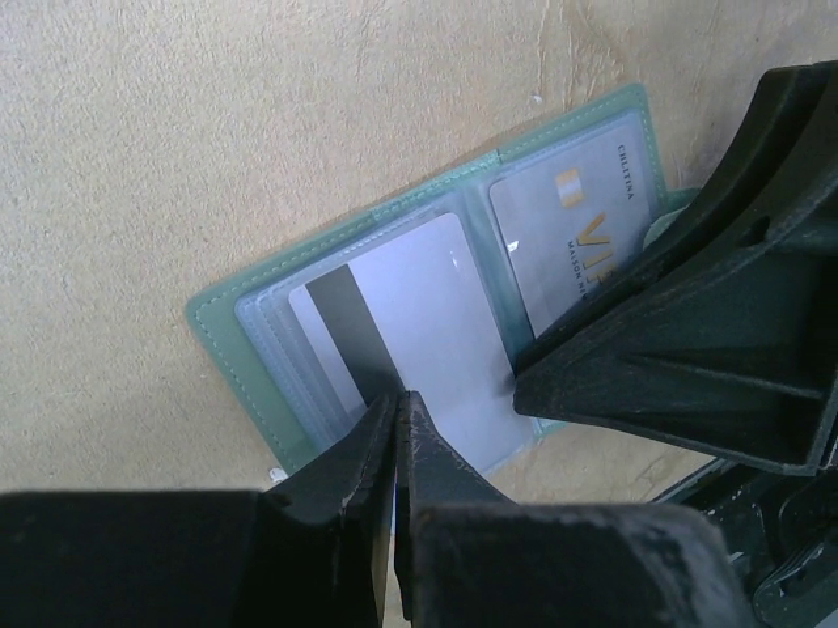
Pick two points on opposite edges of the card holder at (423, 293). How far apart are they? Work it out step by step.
True size: about 14.6 cm
Opposite edges: (257, 423), (642, 236)
Size in pixels = sqrt((642 - 257)^2 + (423 - 236)^2) = 428 px
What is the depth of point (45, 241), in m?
0.123
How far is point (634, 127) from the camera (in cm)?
17.5
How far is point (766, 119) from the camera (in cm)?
13.9
